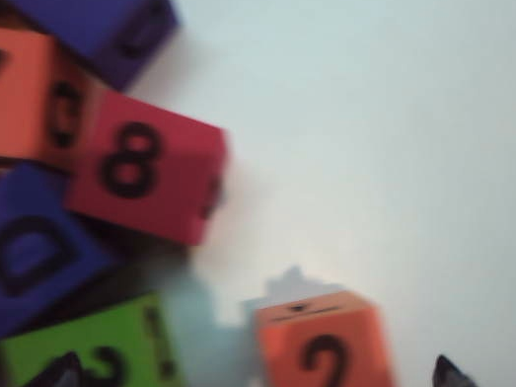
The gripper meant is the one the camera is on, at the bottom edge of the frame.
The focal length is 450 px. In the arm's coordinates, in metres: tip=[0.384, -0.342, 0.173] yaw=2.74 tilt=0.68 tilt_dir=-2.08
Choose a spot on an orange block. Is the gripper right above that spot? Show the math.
Orange block: pixel (323, 344)
Going straight down, the gripper lands at: (255, 319)
Offset right in the picture ≈ 0.026 m
Offset up in the picture ≈ -0.007 m
Picture right, in the arm's axes = (cos(yaw), sin(yaw)) = (cos(2.74), sin(2.74)) = (-0.920, 0.391)
Picture up, in the arm's axes = (-sin(yaw), cos(yaw)) = (-0.391, -0.920)
Move = offset right × picture right + offset up × picture up = 0.026 × (-0.920, 0.391) + (-0.007) × (-0.391, -0.920) = (-0.021, 0.017) m
New position = tip + move = (0.384, -0.342) + (-0.021, 0.017) = (0.363, -0.325) m
Length of the move = √((-0.021)² + 0.017²) = 0.027 m
Lined up (within 0.02 m)? 0.027 ≥ 0.02, so no
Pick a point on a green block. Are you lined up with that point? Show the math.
Green block: pixel (120, 344)
Going straight down, the gripper lands at: (255, 319)
Offset right in the picture ≈ -0.050 m
Offset up in the picture ≈ -0.008 m
Picture right, in the arm's axes = (cos(yaw), sin(yaw)) = (cos(2.74), sin(2.74)) = (-0.920, 0.391)
Picture up, in the arm's axes = (-sin(yaw), cos(yaw)) = (-0.391, -0.920)
Move = offset right × picture right + offset up × picture up = -0.050 × (-0.920, 0.391) + (-0.008) × (-0.391, -0.920) = (0.049, -0.012) m
New position = tip + move = (0.384, -0.342) + (0.049, -0.012) = (0.433, -0.354) m
Length of the move = √(0.049² + (-0.012)²) = 0.050 m
Lined up (within 0.02 m)? 0.050 ≥ 0.02, so no
